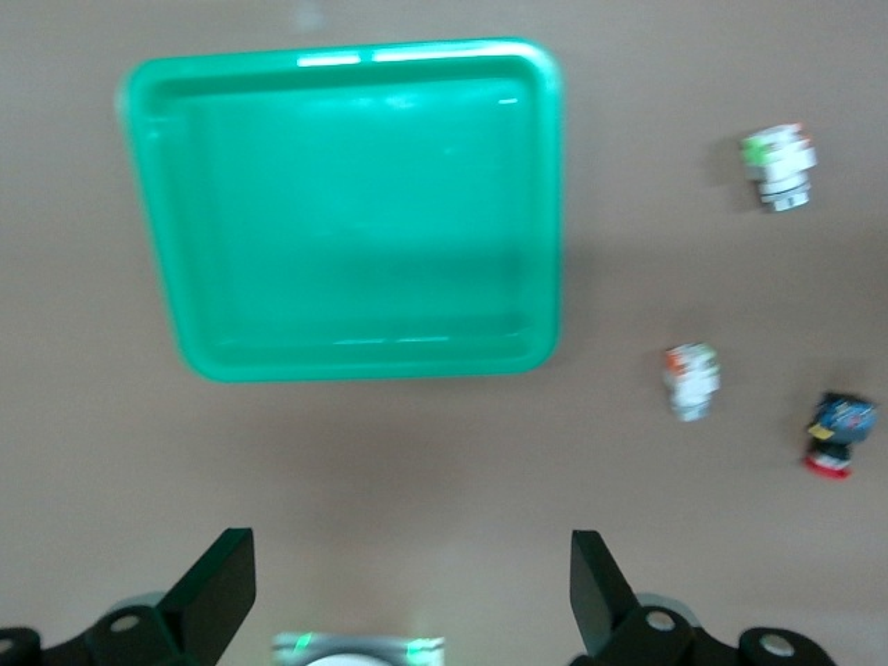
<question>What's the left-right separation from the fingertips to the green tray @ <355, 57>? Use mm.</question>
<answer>left: 59</answer>
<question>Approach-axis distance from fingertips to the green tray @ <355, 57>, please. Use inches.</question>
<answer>10.2</answer>
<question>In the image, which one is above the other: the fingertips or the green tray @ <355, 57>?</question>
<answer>the green tray @ <355, 57></answer>
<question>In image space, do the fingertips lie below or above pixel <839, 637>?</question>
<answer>above</answer>
